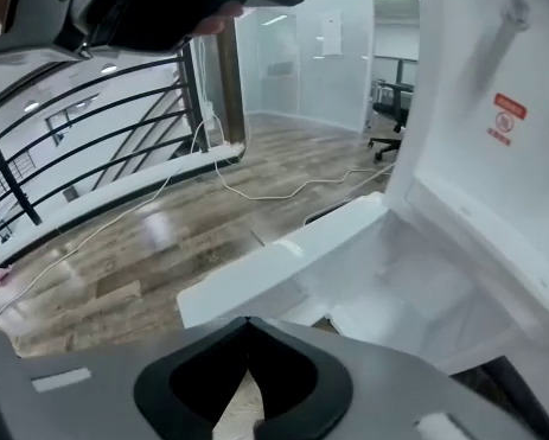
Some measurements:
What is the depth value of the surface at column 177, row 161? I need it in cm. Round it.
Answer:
around 121 cm
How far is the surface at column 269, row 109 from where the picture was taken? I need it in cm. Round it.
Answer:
around 345 cm
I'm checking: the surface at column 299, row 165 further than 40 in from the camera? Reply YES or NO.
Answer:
YES
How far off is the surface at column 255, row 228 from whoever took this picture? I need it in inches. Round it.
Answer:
around 30 in
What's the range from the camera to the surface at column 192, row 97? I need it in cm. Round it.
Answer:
around 101 cm
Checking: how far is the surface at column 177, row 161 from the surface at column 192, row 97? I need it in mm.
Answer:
around 487 mm
